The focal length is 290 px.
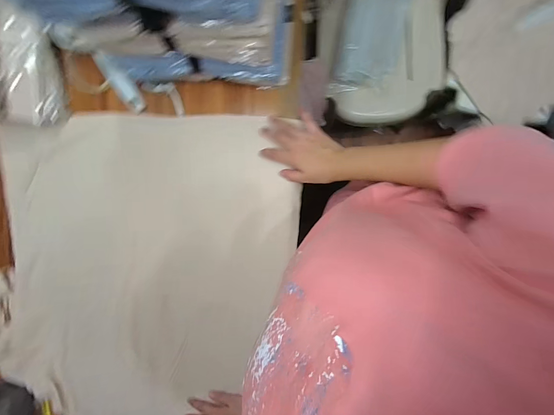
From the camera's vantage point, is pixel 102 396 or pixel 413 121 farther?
pixel 413 121

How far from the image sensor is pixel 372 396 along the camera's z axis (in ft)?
0.537

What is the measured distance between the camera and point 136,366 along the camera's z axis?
58.3 cm

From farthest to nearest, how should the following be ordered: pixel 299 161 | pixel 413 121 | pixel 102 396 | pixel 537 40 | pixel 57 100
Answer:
pixel 413 121, pixel 537 40, pixel 102 396, pixel 57 100, pixel 299 161

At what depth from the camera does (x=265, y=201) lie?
52.8cm

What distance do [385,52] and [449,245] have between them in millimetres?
906

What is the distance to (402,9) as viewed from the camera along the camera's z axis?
2.901 ft

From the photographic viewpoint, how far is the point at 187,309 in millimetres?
562

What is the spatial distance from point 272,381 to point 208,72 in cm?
43.0

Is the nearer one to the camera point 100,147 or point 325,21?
point 100,147

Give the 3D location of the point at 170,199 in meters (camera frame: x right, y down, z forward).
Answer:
(-0.202, -0.013, 0.559)

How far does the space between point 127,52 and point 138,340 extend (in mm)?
516

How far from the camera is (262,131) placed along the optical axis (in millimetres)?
508

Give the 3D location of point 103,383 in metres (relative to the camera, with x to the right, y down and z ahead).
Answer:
(-0.363, 0.370, 0.596)

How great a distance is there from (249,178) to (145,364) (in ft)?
1.423

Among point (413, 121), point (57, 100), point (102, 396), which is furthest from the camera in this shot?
point (413, 121)

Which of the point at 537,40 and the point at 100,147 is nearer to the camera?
the point at 100,147

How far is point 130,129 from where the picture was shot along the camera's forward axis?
0.546m

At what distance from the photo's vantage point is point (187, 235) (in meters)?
0.557

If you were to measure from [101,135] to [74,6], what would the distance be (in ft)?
0.905

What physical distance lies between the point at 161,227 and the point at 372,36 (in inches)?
32.55

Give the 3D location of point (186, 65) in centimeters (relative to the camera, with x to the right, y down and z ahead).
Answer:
(-13.7, -21.3, 45.0)

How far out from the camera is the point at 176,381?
1.917ft
